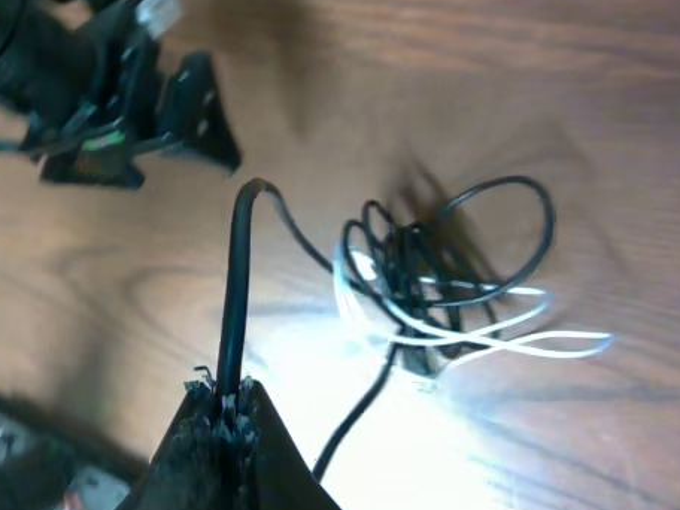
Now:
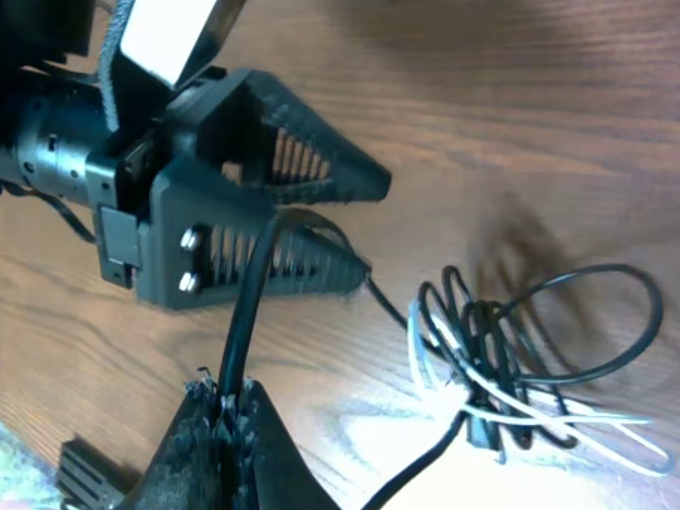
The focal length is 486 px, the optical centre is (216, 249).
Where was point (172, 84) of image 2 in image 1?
out of view
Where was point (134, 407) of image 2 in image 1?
[21, 333]
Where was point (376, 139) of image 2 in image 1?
[276, 39]
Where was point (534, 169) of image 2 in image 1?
[419, 66]
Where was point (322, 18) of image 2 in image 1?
out of view
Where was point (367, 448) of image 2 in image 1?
[261, 345]
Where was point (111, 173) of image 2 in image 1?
out of view
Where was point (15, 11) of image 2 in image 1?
out of view
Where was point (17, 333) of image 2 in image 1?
out of view
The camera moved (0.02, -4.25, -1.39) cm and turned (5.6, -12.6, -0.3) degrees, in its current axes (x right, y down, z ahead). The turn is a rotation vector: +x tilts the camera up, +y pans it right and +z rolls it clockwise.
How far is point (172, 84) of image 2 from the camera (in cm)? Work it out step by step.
Match in image 1: out of view, so can't triangulate
Estimated depth ≈ 17.0 cm
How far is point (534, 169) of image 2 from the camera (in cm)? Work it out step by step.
Match in image 1: (419, 66)
Lens distortion: small
Without the rotation = (419, 66) rotated by (-5.6, 12.6, 0.3) degrees = (551, 101)
Parallax in y = 101 − 169 = -68 px
Pixels from centre = 101 − 249 = -148 px
Depth = (focal length × move down − pixels from centre × move ahead) ÷ parallax = (486 × (-4.25) − (-148) × (-1.39)) ÷ (-68) = (-2065.5 − 205.72) ÷ (-68) = -2271.22 ÷ (-68) = 33.4 cm
